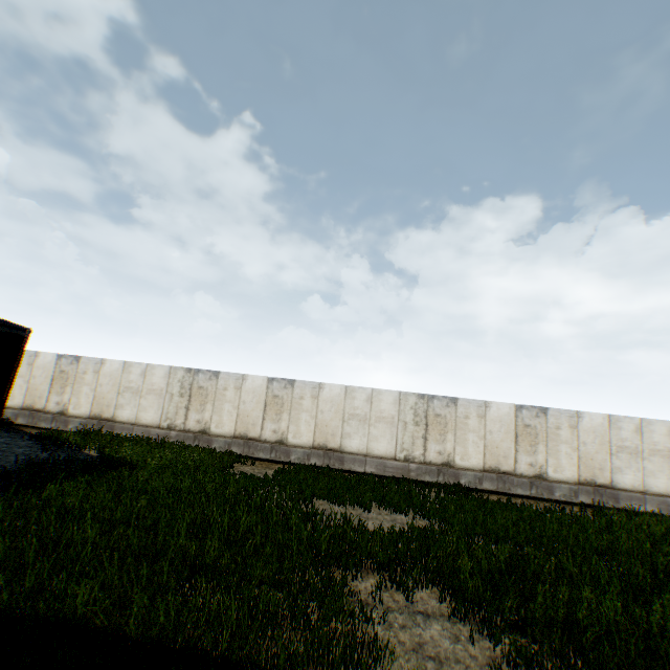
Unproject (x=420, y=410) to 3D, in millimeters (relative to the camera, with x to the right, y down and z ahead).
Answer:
(3759, 3344, 14758)

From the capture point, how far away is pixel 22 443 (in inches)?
533

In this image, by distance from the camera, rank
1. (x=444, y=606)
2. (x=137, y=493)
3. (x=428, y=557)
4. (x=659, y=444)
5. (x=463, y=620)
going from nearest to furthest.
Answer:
(x=463, y=620) → (x=444, y=606) → (x=428, y=557) → (x=137, y=493) → (x=659, y=444)

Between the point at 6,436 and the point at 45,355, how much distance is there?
4.26m

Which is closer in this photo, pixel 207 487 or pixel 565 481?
pixel 207 487

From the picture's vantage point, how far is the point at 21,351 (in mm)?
8109

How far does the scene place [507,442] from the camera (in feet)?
46.5

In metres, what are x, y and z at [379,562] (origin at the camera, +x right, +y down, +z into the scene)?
(0.88, 4.51, 6.64)

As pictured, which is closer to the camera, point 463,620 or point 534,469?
point 463,620

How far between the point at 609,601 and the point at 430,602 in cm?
298

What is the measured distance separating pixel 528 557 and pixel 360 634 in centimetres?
497

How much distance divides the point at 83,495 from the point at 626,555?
42.2ft

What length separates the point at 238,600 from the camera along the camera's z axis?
469 centimetres

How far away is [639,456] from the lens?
1359 centimetres

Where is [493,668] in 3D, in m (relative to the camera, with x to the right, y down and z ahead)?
(2.14, 4.51, 4.53)

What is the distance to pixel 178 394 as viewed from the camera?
1600 centimetres

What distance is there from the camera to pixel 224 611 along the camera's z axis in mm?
4676

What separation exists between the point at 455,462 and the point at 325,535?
8585mm

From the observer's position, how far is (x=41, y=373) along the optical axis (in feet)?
55.5

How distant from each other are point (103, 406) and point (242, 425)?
708 cm

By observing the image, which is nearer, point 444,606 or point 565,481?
point 444,606

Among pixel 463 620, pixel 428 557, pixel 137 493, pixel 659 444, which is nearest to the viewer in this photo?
pixel 463 620

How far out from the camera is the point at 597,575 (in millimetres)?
6715
